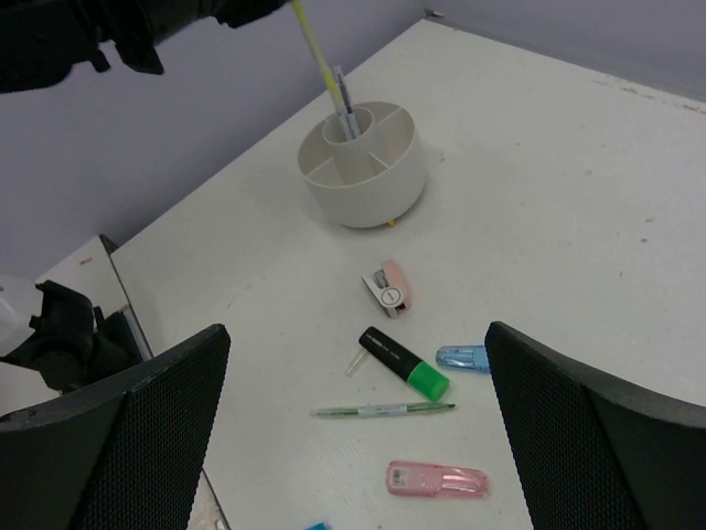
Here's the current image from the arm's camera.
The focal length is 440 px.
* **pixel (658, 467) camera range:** 7 cm
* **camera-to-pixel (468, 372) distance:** 42 cm
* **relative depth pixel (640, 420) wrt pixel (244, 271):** -51 cm
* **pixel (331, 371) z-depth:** 46 cm
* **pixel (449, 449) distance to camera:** 38 cm
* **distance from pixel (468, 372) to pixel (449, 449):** 7 cm
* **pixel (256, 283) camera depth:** 57 cm
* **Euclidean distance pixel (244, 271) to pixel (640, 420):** 55 cm
